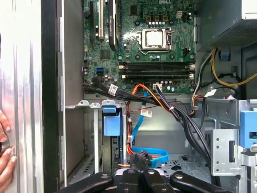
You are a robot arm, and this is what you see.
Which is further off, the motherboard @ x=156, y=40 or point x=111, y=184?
motherboard @ x=156, y=40

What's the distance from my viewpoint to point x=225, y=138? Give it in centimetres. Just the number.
20.3

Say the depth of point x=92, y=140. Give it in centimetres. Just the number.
36.9

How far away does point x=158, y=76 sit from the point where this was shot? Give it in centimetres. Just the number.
33.8

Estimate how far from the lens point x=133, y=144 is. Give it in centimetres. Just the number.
35.1

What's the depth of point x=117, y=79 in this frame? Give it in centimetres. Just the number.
34.2

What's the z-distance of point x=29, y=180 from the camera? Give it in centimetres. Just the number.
37.9

